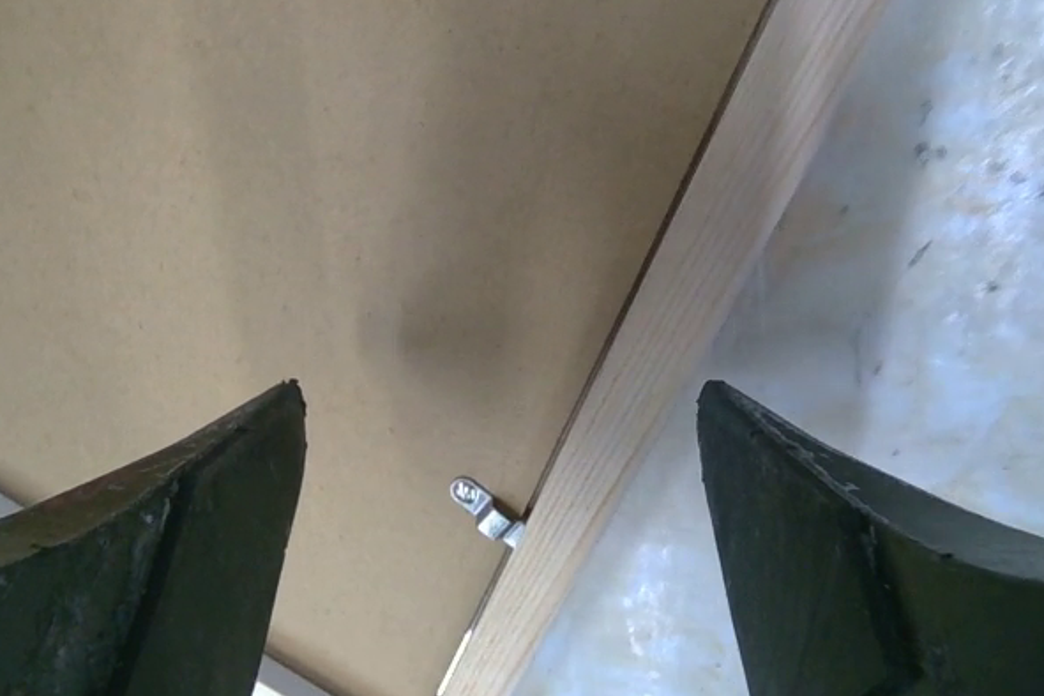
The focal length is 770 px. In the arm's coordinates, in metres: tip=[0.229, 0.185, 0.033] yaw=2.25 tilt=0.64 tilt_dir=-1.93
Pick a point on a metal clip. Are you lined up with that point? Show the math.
Metal clip: at (502, 529)
Going straight down, the gripper lands at: (535, 356)
Gap right in the image ≈ -0.009 m
Gap up in the image ≈ -0.048 m
Image right, in the arm's axes = (cos(yaw), sin(yaw)) = (cos(2.25), sin(2.25)) = (-0.628, 0.778)
Image up, in the arm's axes = (-sin(yaw), cos(yaw)) = (-0.778, -0.628)
Move = gap right * image right + gap up * image up = -0.009 * (-0.628, 0.778) + (-0.048) * (-0.778, -0.628) = (0.043, 0.023) m
New position = tip + move = (0.229, 0.185) + (0.043, 0.023) = (0.272, 0.208) m
Length of the move = sqrt(0.043^2 + 0.023^2) = 0.049 m
Lined up (within 0.02 m)? 0.049 >= 0.02, so no
